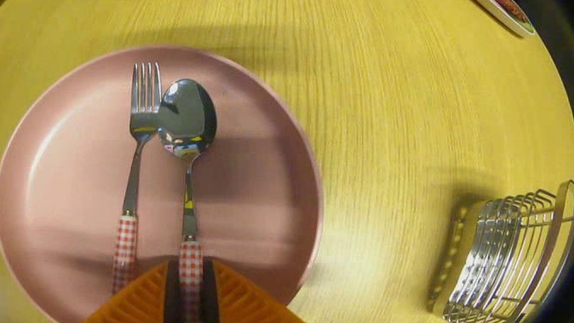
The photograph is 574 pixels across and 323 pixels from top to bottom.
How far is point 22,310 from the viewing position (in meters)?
0.11

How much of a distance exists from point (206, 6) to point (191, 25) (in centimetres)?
2.9

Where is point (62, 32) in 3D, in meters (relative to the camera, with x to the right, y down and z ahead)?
(-0.200, -0.147, 0.174)

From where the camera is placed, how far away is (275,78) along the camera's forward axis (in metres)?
0.18

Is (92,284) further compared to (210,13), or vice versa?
(210,13)

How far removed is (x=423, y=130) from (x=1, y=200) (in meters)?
0.30

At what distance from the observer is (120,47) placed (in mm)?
176

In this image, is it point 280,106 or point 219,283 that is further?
point 280,106

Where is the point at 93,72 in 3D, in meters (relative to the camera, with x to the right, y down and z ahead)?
(-0.122, -0.070, 0.142)

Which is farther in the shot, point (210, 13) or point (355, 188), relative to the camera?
point (210, 13)

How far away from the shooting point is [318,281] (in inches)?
6.10

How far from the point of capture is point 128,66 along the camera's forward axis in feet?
0.49

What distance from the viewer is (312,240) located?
137 mm

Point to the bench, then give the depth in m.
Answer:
(409, 95), 0.191 m

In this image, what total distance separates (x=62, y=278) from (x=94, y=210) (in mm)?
62

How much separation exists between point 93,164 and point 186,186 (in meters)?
0.07

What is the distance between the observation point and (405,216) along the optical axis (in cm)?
17.1

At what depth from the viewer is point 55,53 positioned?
0.17 meters
